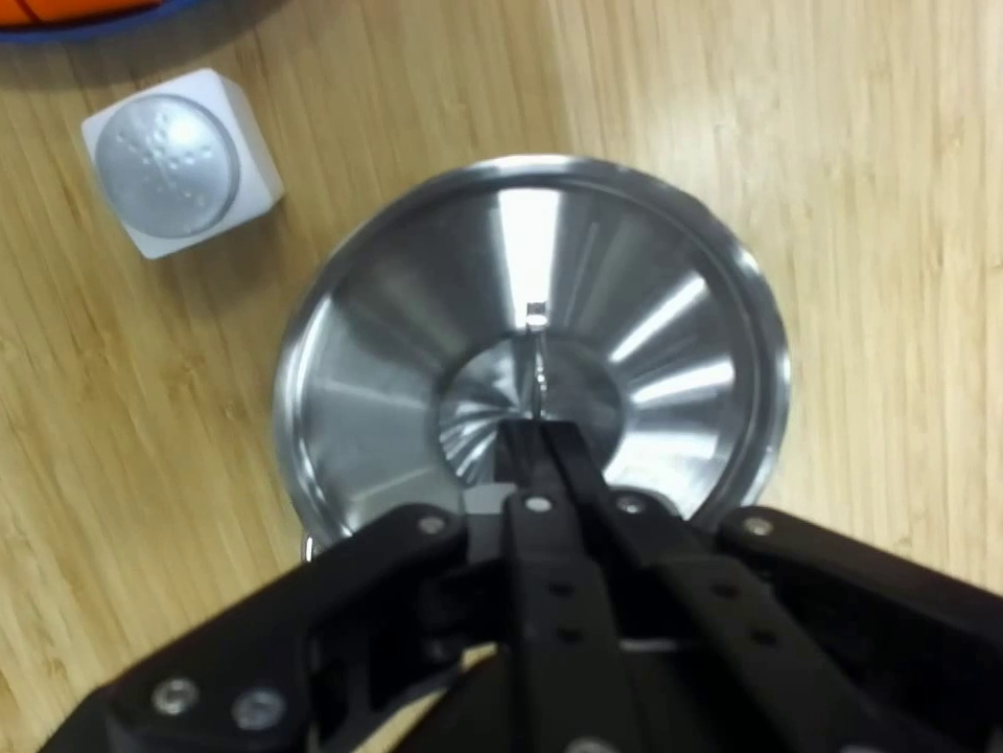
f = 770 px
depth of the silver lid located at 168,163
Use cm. 16.7 centimetres
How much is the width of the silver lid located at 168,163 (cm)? 3.0 centimetres
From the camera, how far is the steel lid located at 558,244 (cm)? 16.8 centimetres
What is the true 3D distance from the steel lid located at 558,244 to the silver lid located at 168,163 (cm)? 8.7 centimetres
